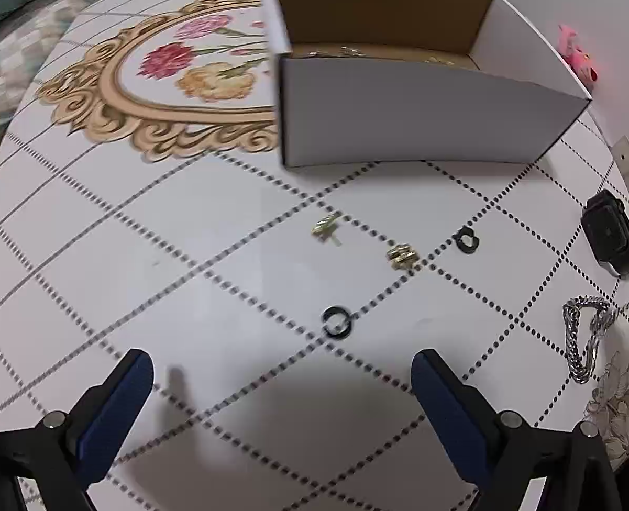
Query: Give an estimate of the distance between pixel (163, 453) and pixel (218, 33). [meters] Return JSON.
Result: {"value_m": 0.280}
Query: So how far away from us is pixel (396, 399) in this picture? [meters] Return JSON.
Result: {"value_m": 0.127}
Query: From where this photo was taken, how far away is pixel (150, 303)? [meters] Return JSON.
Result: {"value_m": 0.132}
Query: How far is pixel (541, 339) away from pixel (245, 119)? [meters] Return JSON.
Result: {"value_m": 0.208}
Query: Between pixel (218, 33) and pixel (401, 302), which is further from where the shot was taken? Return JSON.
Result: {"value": "pixel (218, 33)"}
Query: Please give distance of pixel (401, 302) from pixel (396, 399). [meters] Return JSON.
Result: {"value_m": 0.044}
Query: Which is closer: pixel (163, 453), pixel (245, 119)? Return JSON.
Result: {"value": "pixel (163, 453)"}
